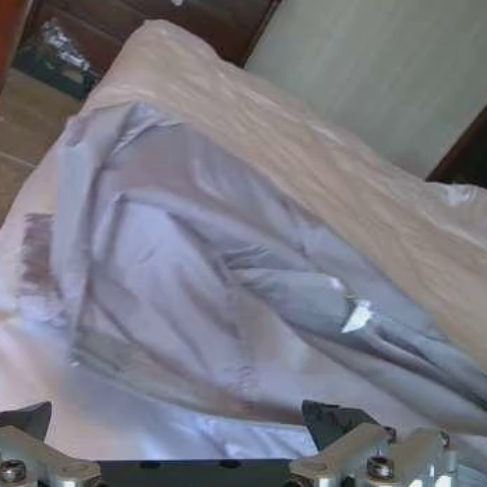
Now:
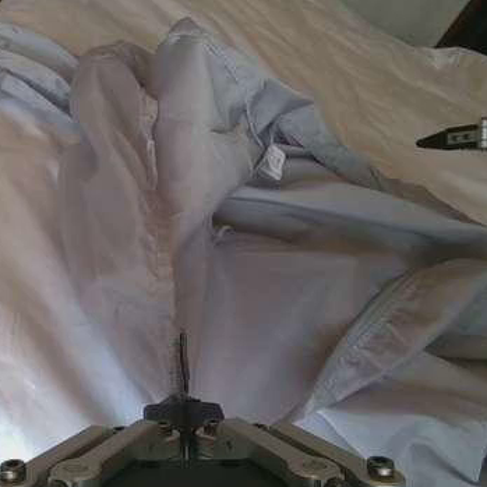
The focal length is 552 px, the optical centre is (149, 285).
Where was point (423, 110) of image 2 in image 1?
[470, 267]
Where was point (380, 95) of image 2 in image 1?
[428, 251]
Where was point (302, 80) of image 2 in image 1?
[358, 242]
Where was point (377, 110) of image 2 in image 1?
[431, 271]
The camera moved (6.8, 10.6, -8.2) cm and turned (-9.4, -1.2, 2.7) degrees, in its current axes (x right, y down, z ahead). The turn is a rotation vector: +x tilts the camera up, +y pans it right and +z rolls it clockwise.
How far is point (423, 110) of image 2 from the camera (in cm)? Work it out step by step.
Same point in image 1: (470, 267)
Lens distortion: small
Without the rotation = (470, 267) rotated by (9.4, 1.2, -2.7) degrees = (489, 158)
Parallax in x = 489 − 423 = 66 px
Pixels from centre = 489 − 149 = 340 px
Depth = (focal length × move right − pixels from centre × move ahead) / parallax = (552 × 6.8 − 340 × (-8.2)) / 66 = (3753.6 − (-2788)) / 66 = 6541.6 / 66 = 99.1 cm
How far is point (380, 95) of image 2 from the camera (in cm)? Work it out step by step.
Same point in image 1: (428, 251)
Lens distortion: small
Without the rotation = (428, 251) rotated by (9.4, 1.2, -2.7) degrees = (446, 143)
Parallax in x = 446 − 380 = 66 px
Pixels from centre = 446 − 149 = 297 px
Depth = (focal length × move right − pixels from centre × move ahead) / parallax = (552 × 6.8 − 297 × (-8.2)) / 66 = (3753.6 − (-2435.4)) / 66 = 6189 / 66 = 93.8 cm
